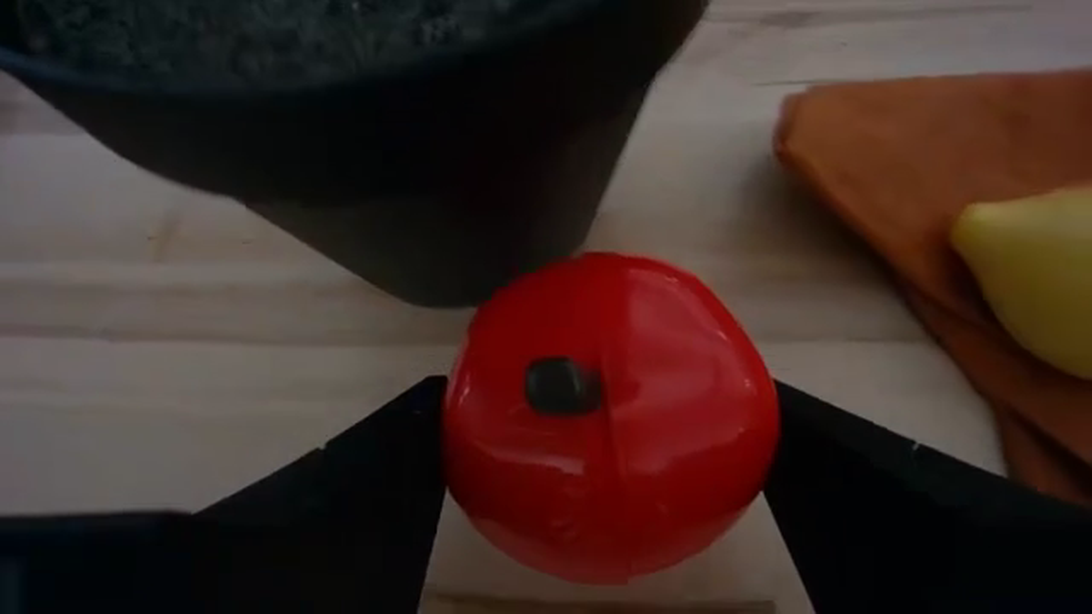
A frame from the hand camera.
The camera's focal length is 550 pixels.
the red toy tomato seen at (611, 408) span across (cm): 5.2
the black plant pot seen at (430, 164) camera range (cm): 6.5
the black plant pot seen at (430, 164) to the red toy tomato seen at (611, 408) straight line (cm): 4.2
